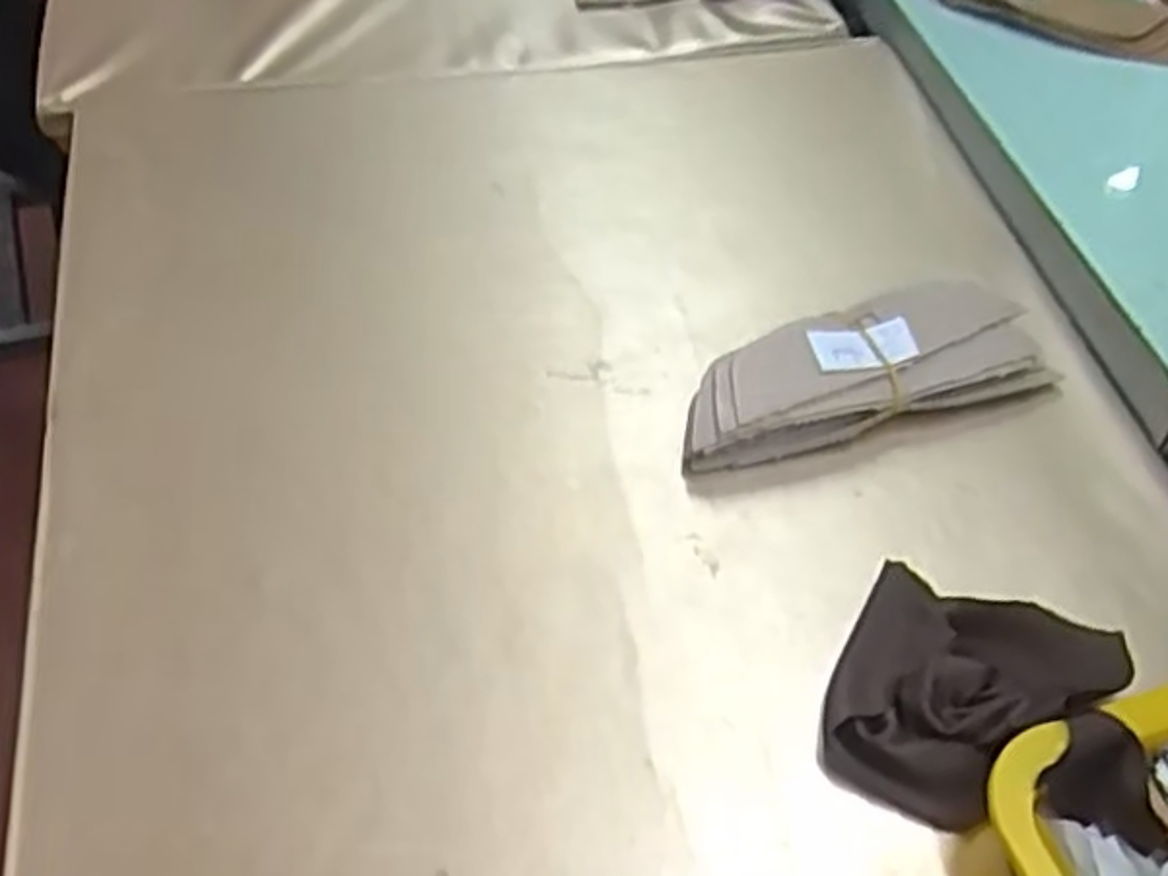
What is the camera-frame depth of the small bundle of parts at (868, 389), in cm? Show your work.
Opposite edges: (682, 445), (1041, 349)
True size across the line of sight: about 18.5 cm
Apparent size = sqrt((1041 - 682)^2 + (445 - 349)^2) = 372 px
Focal length: about 1160 px
Distance = focal length * true size / apparent size = 1160 * 18.5 / 372 = 57.7 cm
